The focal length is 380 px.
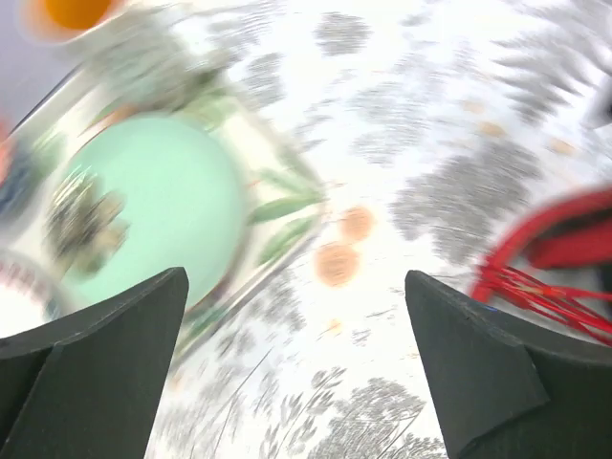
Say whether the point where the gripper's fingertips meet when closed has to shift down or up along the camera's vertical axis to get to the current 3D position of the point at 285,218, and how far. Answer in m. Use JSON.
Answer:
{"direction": "up", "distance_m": 0.031}

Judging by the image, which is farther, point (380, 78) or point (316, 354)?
point (380, 78)

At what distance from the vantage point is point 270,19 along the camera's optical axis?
39.1 cm

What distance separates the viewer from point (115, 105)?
0.394 m

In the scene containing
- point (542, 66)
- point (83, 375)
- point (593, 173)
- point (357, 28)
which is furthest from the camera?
point (357, 28)

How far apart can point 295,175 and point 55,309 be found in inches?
10.06

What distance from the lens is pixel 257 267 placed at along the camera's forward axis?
335 mm

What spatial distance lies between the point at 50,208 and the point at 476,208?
390 millimetres

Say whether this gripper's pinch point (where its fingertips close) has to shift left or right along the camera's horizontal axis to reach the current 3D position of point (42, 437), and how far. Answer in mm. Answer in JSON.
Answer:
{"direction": "left", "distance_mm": 47}

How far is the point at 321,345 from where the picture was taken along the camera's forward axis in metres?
0.318

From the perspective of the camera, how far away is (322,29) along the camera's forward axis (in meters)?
0.377

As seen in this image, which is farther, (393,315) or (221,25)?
(221,25)

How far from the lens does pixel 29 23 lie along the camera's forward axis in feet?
1.273

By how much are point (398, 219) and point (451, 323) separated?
0.748ft

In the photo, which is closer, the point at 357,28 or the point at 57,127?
the point at 357,28

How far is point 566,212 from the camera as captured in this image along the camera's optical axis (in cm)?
23.9

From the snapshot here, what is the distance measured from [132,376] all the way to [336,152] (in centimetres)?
28.3

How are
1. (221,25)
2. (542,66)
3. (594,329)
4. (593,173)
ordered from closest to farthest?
(594,329) < (593,173) < (542,66) < (221,25)

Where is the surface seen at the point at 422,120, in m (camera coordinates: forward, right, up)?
(0.340, 0.113, 0.102)

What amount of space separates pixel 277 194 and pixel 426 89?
168mm

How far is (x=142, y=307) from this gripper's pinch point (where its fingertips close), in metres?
0.060

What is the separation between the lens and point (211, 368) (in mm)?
331

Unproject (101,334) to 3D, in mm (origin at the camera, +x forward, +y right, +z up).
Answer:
(87, -46, -24)

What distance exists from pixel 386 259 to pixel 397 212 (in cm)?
4.2

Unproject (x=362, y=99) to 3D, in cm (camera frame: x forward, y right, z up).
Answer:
(35.4, 6.1, 12.6)

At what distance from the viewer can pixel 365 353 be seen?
310 mm

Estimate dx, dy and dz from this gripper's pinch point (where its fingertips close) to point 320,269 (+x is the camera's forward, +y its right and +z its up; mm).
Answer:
(181, 21, -14)
